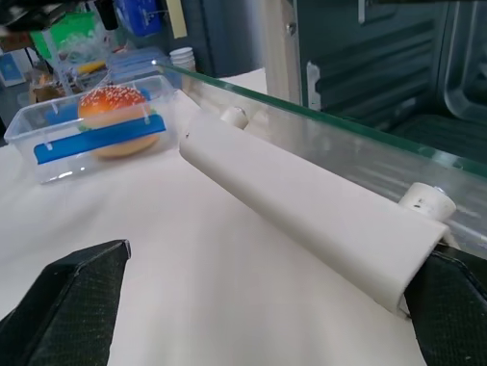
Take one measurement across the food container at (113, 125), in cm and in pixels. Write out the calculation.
Actual size ≈ 17.7 cm
Endpoints: (18, 149), (172, 111)
Size in pixels = √((172 − 18)² + (149 − 111)²) = 159 px
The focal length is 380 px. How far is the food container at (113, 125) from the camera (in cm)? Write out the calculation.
Depth = focal length × actual size ÷ size in pixels = 380 × 17.7 ÷ 159 = 42.3 cm
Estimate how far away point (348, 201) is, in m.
0.101
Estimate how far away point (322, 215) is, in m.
0.105
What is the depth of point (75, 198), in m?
0.420
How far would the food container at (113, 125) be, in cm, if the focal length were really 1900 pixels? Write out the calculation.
Depth = focal length × actual size ÷ size in pixels = 1900 × 17.7 ÷ 159 = 211.5 cm
